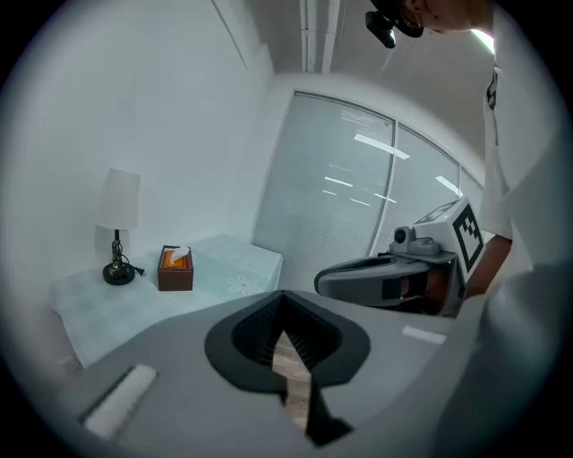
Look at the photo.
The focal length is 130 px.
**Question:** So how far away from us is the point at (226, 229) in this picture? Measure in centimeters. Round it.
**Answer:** About 118 centimeters.

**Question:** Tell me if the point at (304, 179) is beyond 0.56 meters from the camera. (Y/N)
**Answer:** Y

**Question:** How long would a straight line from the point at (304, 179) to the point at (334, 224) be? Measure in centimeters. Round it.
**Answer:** Around 47 centimeters.

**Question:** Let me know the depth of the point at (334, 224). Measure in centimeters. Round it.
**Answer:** Approximately 113 centimeters.

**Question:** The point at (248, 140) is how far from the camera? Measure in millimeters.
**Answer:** That's 1121 millimeters.

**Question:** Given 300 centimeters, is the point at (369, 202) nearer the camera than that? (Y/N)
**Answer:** Y

